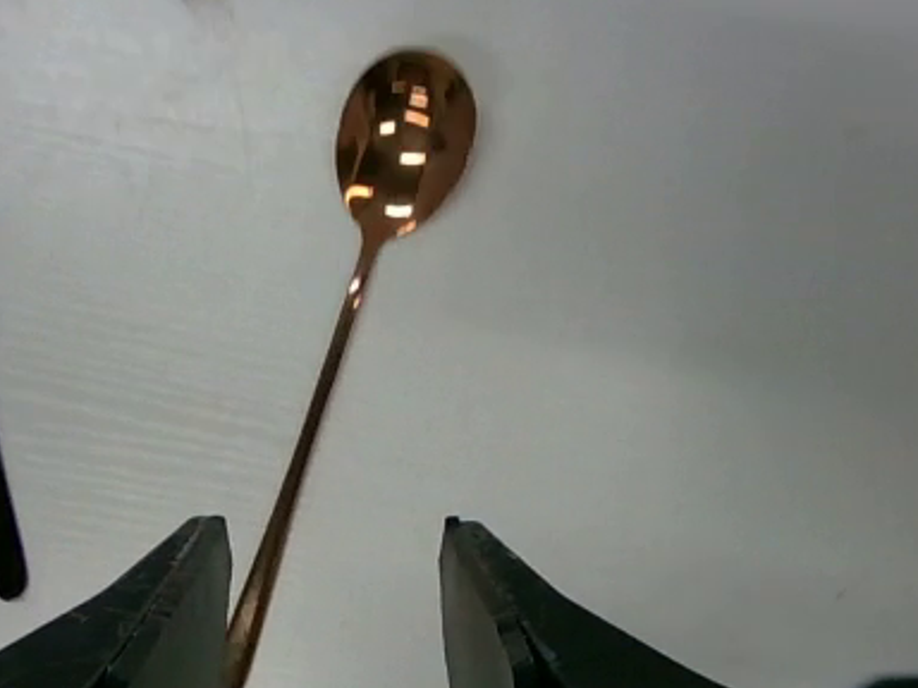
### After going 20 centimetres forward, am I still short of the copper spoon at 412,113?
No.

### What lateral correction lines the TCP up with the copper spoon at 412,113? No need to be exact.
Right by 2 centimetres.

